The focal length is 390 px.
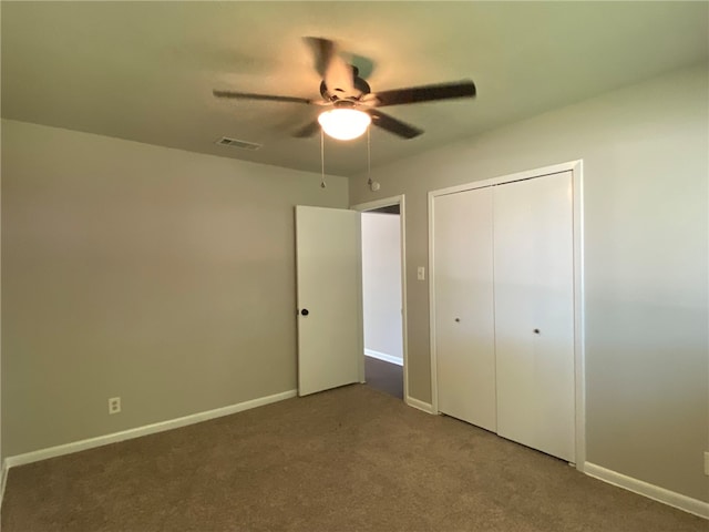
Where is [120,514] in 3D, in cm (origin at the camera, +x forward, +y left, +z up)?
(219, 132, -141)

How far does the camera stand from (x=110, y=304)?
3076 mm

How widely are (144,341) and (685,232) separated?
3841mm

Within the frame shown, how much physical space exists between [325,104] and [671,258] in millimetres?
2153

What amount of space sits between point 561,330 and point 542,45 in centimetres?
180

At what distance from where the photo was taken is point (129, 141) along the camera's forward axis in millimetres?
3150

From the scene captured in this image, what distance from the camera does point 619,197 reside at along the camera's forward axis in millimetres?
2395

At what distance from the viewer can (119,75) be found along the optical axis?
2.11 meters

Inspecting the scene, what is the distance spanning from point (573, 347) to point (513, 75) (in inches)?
70.1

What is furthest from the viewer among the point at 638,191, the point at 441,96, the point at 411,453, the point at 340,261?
the point at 340,261

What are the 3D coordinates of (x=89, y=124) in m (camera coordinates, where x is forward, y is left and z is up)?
(2.81, 1.92, 1.02)

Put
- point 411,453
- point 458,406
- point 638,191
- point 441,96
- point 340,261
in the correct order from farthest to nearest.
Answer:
point 340,261 > point 458,406 > point 411,453 > point 638,191 > point 441,96

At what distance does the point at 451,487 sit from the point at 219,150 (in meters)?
3.18

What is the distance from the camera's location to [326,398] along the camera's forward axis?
13.3 ft

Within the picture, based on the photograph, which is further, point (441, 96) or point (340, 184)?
point (340, 184)

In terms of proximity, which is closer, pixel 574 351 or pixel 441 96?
pixel 441 96

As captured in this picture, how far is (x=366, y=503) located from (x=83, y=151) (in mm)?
3194

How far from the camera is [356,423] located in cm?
338

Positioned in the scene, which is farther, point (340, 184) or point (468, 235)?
point (340, 184)

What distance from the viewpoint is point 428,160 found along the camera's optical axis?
141 inches

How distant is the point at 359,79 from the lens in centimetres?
201

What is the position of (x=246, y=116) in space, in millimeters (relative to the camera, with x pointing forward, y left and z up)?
(2709, 755, 1042)

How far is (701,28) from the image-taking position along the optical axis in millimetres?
1773
